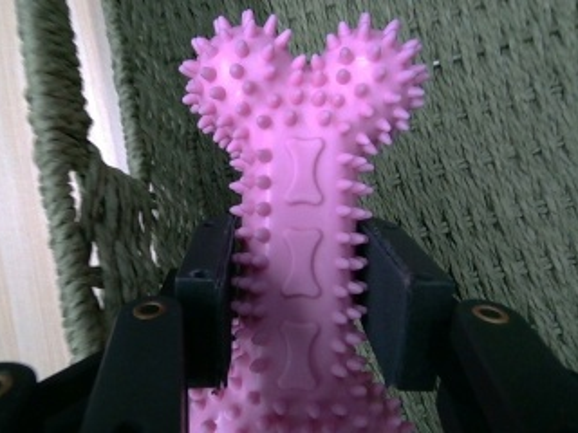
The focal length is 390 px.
Q1. What's the camera depth reading for the surface at (120, 258) in inches?
A1. Maybe 4.0 in.

Q2. What's the camera depth reading for the pink spiky bone-shaped toy @ (298, 208) in inches?
A2. Maybe 3.0 in.

Q3. What's the camera depth reading for the surface at (472, 138) in inches?
A3. Maybe 7.4 in.

Q4. What's the camera depth reading for the surface at (17, 134) in inches?
A4. Maybe 8.9 in.

